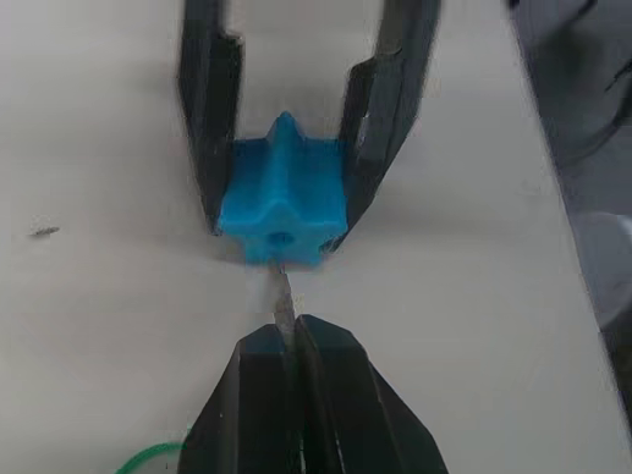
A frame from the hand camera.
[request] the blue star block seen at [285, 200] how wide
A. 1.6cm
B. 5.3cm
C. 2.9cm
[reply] C
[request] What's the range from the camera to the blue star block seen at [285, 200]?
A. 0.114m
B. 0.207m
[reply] A
